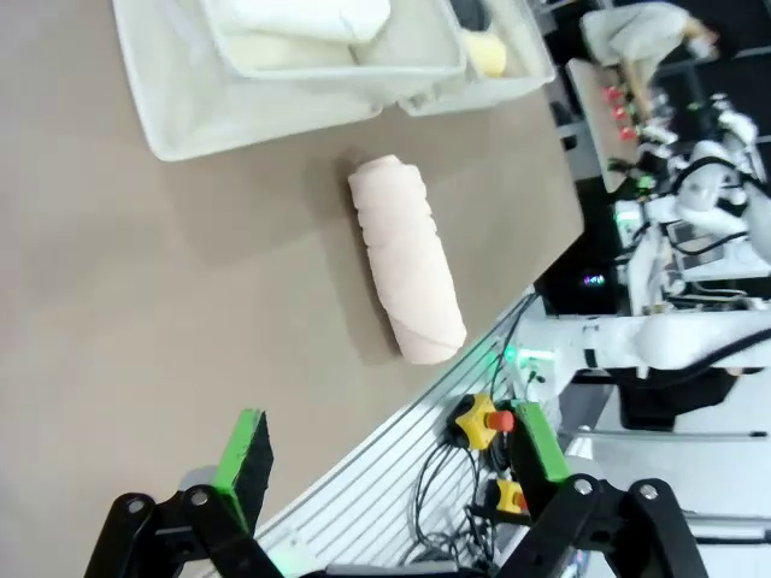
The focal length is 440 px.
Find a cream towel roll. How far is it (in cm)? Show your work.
Location: (407, 261)
Endpoints: (377, 159), (437, 361)
Span in pixels = sqrt((437 - 377)^2 + (361 - 159)^2) = 211 px
True span: about 21.0 cm
Distance = focal length * true span / span in pixels = 440 * 21.0 / 211 = 43.8 cm
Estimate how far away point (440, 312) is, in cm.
43.0
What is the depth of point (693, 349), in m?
0.658
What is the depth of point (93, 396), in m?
0.256
